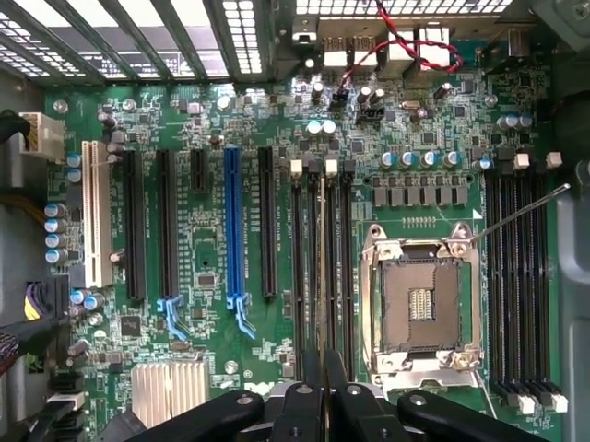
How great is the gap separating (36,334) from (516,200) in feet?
0.907

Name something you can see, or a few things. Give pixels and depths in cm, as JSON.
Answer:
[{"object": "motherboard", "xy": [211, 249], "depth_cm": 22.7}]

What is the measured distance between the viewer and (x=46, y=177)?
8.75 inches

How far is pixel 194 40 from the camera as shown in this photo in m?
0.181

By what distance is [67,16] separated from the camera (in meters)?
0.153

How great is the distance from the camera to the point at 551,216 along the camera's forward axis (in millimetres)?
234

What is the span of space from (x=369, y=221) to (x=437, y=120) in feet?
0.259

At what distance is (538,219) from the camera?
229mm

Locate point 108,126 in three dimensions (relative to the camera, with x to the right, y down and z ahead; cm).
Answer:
(-11.5, -6.1, 22.3)

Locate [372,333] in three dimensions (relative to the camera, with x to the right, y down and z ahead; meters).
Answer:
(0.050, 0.069, 0.229)

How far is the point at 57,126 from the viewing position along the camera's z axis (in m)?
0.217

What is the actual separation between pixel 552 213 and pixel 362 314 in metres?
0.141

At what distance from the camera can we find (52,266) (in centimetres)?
22.3

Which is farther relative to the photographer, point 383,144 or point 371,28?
point 383,144

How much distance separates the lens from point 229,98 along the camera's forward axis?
0.227 meters

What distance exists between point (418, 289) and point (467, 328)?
4.1cm

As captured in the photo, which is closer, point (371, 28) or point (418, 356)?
point (371, 28)
